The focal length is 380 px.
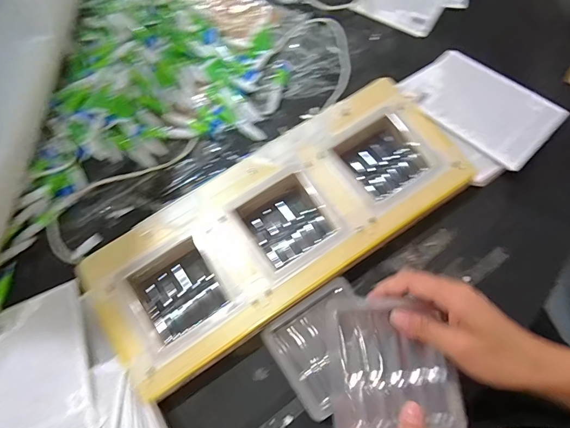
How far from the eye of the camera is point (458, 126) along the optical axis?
47.3 cm

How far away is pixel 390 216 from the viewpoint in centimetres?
42.1

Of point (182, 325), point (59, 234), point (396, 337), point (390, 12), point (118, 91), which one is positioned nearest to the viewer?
point (396, 337)

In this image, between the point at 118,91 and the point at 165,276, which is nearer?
the point at 165,276

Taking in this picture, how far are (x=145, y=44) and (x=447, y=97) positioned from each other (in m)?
0.409

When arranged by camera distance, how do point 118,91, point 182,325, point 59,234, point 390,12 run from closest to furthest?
point 182,325 < point 59,234 < point 118,91 < point 390,12

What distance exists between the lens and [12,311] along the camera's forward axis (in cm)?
44.5

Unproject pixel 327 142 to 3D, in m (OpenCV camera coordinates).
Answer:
(0.051, -0.084, 0.454)

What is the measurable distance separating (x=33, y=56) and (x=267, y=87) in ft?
0.945

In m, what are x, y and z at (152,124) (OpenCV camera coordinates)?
(-0.172, -0.115, 0.502)

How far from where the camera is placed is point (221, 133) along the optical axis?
501mm

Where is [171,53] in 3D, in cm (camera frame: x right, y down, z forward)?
(-15.4, -21.9, 52.6)

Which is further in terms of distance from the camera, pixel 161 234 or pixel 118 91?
pixel 118 91

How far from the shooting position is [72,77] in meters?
0.527

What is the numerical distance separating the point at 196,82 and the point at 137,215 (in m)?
0.193

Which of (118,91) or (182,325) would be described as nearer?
(182,325)

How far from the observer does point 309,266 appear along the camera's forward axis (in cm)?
40.7

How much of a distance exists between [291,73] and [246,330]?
349 mm

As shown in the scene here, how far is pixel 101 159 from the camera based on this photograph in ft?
1.615

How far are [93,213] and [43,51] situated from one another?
0.212 metres

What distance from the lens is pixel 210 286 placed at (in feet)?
1.341

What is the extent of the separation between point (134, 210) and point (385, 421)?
36.2 cm

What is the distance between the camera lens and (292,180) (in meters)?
0.441
